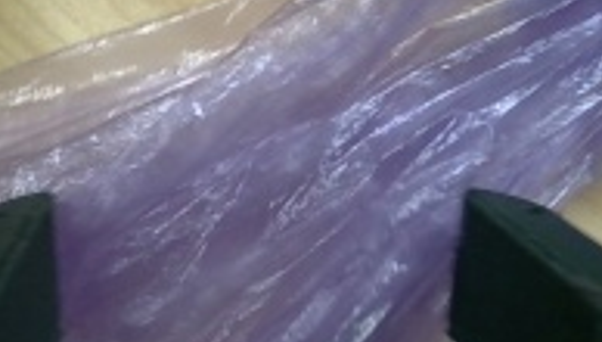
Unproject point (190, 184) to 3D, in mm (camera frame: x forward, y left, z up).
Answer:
(114, 19, -2)

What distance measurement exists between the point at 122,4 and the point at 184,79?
0.03 m

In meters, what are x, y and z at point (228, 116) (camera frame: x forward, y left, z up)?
(0.125, 0.014, 0.010)

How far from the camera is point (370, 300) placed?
105mm

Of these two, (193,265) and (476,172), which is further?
(476,172)

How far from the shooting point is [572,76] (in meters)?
0.14

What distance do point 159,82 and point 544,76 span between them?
0.07 meters

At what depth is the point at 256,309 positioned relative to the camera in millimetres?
100

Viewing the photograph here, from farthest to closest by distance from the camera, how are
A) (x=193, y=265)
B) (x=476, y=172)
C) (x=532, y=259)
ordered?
(x=476, y=172) > (x=193, y=265) > (x=532, y=259)

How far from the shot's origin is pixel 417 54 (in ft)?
0.46

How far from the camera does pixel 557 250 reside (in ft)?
0.26

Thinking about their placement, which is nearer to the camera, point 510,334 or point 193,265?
point 510,334

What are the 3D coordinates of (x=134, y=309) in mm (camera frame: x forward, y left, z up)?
(100, 25, -21)

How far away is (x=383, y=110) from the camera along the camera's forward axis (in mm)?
128

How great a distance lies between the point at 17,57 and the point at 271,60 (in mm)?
57

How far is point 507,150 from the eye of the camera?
0.423 ft

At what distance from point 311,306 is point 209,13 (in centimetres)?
7.7

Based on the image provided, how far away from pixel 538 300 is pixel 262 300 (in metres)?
0.04

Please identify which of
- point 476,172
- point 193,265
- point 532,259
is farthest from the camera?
point 476,172

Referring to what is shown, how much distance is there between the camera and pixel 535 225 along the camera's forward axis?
3.37 inches

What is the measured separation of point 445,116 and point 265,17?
0.05 meters

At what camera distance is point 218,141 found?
4.76 inches

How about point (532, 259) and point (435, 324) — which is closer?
point (532, 259)
